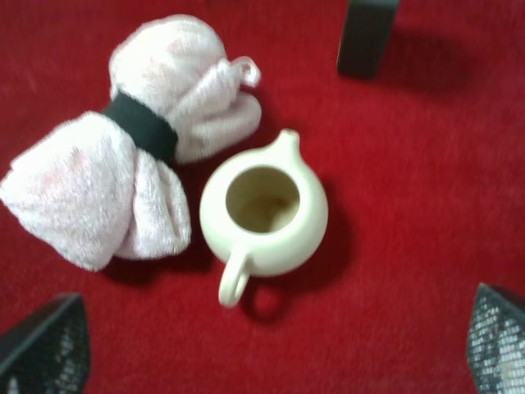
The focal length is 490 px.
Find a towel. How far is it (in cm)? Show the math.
Pixel: (95, 190)
Edge pixels: (57, 250), (230, 60)
Span in pixels = √((230 − 57)² + (250 − 60)²) = 257 px
Actual span ≈ 16.9 cm
Depth = focal length × actual span ÷ span in pixels = 490 × 16.9 ÷ 257 = 32.2 cm
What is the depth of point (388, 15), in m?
0.330
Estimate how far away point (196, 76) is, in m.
0.335
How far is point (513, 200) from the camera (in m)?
0.370
